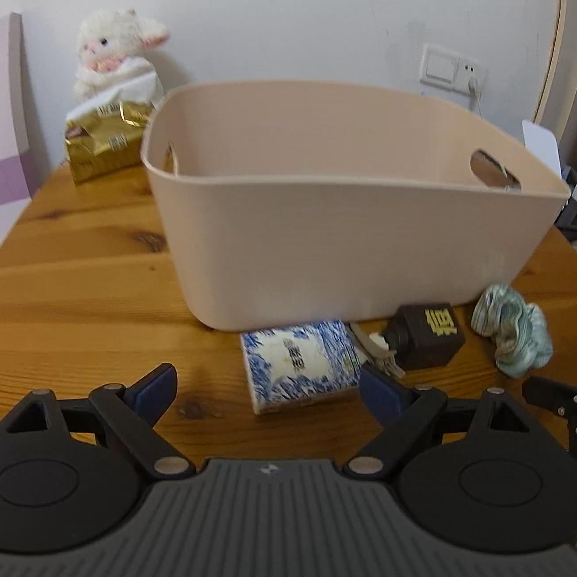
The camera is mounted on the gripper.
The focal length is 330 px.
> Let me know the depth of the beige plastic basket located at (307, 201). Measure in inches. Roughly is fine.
5 inches.
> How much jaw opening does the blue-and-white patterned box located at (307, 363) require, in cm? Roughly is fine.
6 centimetres.
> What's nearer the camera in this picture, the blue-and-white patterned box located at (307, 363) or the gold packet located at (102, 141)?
The blue-and-white patterned box.
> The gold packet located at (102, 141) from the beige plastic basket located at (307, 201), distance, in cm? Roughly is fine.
34 centimetres.
